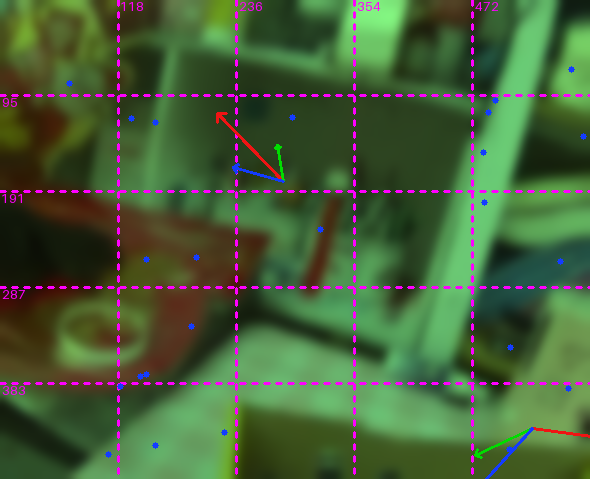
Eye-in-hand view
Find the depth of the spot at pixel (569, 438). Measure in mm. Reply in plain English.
452mm.
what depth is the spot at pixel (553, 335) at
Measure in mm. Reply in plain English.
439mm.
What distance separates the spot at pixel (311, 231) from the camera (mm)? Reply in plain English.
Roughly 781mm.
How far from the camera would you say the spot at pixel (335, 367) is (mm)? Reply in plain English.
Approximately 578mm.
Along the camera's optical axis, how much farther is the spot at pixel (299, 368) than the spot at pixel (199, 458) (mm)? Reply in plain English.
Looks like 169mm.
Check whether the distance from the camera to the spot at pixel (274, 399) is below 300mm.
no
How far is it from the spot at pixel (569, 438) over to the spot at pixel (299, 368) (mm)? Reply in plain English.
They're about 277mm apart.
